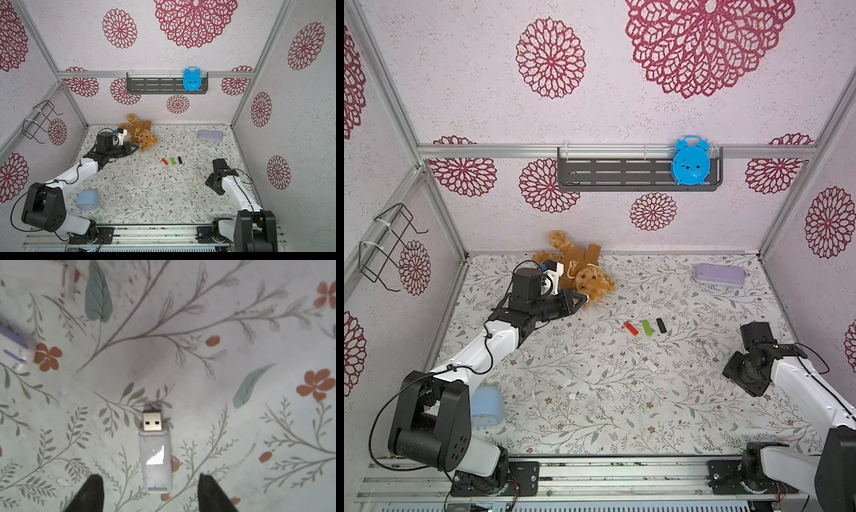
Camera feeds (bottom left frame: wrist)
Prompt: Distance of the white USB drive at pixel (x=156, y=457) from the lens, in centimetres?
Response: 13.8 cm

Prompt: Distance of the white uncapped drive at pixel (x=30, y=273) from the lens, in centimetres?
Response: 10.4 cm

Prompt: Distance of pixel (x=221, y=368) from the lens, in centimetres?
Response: 12.7 cm

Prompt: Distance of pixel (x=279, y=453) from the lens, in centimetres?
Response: 14.3 cm

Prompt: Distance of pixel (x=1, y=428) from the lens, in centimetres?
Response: 14.0 cm

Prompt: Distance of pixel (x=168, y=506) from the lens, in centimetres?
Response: 15.8 cm

